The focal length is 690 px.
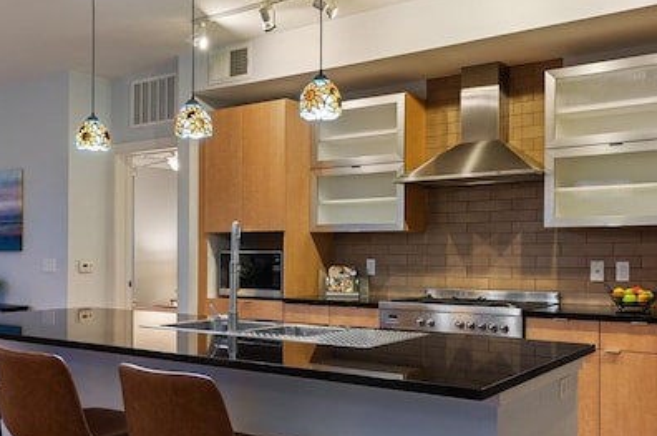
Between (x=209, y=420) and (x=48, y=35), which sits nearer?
(x=209, y=420)

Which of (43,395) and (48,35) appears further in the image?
(48,35)

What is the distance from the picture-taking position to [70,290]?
5867 millimetres

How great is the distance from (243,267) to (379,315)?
1239 millimetres

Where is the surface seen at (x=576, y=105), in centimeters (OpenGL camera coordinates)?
(148, 67, -424)

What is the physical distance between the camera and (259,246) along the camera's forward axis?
5.40m

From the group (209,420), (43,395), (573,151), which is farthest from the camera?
(573,151)

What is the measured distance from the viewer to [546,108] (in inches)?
164

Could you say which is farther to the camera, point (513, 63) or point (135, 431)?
point (513, 63)

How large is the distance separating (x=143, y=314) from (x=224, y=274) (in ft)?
5.80

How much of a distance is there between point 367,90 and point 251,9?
3.69 ft

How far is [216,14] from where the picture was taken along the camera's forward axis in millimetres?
4554

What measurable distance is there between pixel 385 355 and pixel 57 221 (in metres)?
4.60

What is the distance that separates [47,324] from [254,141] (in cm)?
234

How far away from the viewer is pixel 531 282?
4464mm

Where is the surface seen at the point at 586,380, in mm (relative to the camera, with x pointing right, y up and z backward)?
(1379, -871, -3683)

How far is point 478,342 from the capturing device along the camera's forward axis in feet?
8.39

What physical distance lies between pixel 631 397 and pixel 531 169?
4.45 ft

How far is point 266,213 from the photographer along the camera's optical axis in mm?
4943

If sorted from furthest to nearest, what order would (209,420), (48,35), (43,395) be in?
(48,35)
(43,395)
(209,420)

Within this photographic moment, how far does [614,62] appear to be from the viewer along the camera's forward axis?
3.94m

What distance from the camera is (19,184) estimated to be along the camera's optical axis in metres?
6.28

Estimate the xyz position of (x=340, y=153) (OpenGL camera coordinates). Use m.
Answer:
(0.09, 0.47, -5.18)
